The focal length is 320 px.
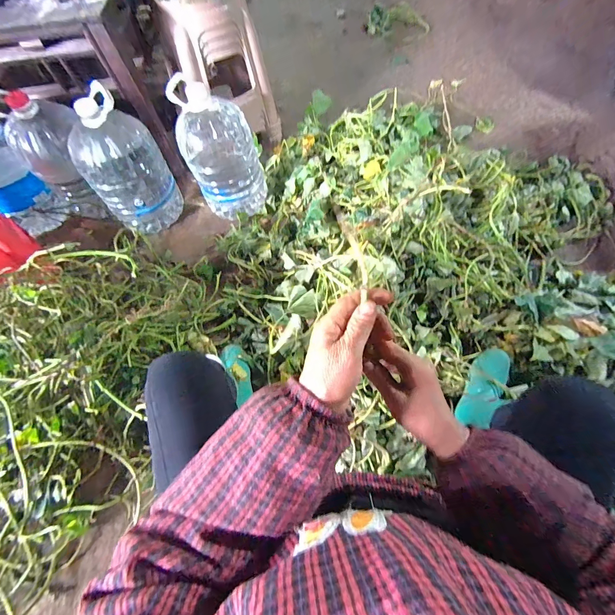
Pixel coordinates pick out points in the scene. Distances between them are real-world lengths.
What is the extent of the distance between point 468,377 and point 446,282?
0.846ft

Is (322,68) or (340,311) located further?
(322,68)

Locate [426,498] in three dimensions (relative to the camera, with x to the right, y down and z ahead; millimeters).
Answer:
(148, 237, 398)

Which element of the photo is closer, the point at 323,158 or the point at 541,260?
the point at 541,260

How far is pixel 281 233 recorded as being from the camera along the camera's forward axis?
1.119m

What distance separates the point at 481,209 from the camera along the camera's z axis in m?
0.936

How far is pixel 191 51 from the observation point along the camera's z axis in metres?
1.012

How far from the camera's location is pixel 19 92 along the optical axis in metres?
0.928

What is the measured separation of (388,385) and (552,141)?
60.79 inches

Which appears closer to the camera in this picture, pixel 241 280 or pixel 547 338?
pixel 547 338

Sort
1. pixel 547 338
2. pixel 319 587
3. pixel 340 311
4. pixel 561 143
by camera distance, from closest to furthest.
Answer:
pixel 319 587 < pixel 340 311 < pixel 547 338 < pixel 561 143

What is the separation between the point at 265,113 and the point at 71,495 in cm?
140.4

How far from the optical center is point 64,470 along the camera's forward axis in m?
0.691

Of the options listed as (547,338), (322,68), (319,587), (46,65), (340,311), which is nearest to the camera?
(319,587)

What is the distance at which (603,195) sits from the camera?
1.114m

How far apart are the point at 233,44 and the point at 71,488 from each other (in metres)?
1.380

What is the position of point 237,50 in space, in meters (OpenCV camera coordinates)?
(-0.247, -0.910, 1.085)

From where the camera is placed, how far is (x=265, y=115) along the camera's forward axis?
4.286ft

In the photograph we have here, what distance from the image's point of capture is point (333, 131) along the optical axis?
123.6 cm

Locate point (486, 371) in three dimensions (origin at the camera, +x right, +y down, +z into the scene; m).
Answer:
(0.432, 0.154, 0.763)

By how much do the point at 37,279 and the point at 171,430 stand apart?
78.0cm

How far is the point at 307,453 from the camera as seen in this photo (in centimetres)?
25.2

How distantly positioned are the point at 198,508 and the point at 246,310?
2.351ft
